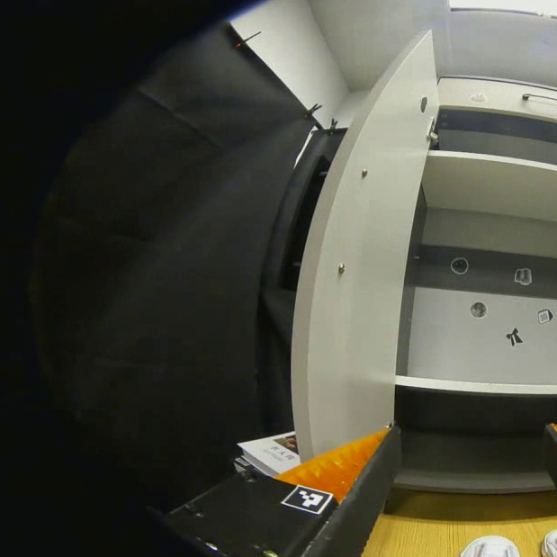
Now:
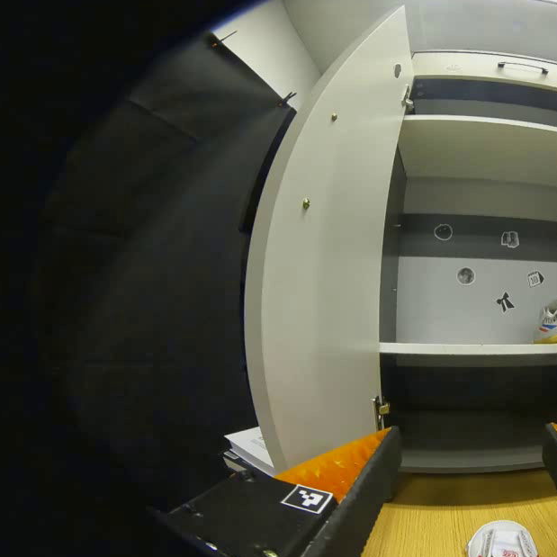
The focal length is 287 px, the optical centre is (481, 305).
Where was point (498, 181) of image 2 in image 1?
[515, 216]
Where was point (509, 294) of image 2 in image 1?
[519, 330]
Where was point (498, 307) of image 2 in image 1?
[507, 341]
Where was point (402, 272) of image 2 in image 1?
[417, 303]
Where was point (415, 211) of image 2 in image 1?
[433, 243]
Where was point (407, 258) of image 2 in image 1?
[423, 290]
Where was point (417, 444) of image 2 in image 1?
[419, 465]
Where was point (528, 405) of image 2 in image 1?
[528, 434]
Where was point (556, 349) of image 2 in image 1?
out of view
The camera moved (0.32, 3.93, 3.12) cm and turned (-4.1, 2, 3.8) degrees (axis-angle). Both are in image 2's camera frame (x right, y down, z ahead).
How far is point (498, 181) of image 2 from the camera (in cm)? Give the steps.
Same point in image 1: (515, 216)
Lens distortion: too large to triangulate
Estimated depth ≈ 66.7 cm
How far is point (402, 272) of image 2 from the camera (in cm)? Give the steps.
Same point in image 1: (417, 303)
Lens distortion: too large to triangulate
Estimated depth ≈ 65.1 cm
